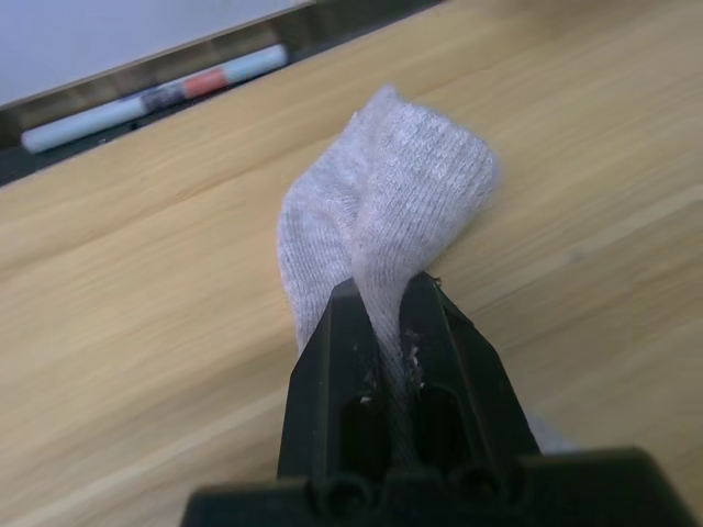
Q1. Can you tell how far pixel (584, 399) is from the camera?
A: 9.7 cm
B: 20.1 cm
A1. A

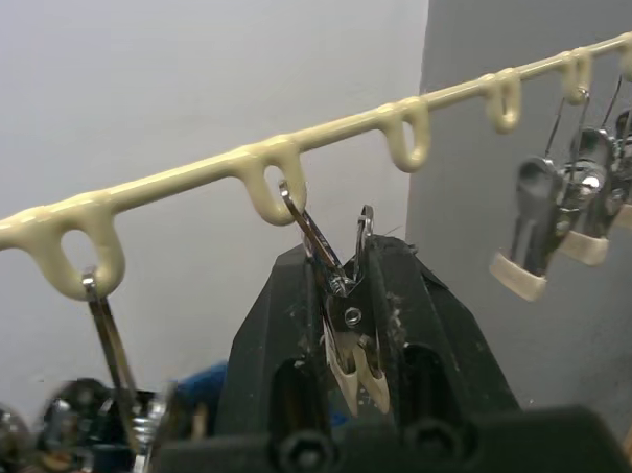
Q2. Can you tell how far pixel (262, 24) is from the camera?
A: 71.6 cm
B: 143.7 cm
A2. A

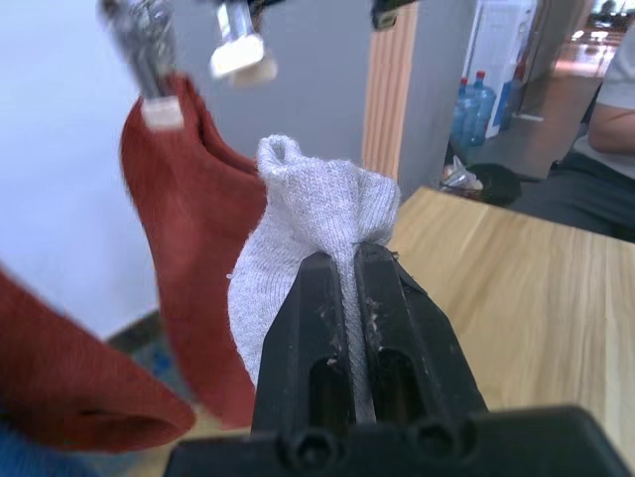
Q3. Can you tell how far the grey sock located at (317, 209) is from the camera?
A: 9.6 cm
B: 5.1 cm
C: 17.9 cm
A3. A

